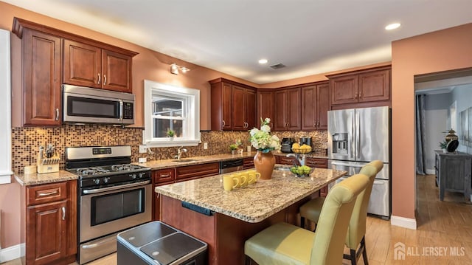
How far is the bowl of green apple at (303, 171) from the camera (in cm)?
217.9
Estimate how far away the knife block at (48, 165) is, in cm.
241.8
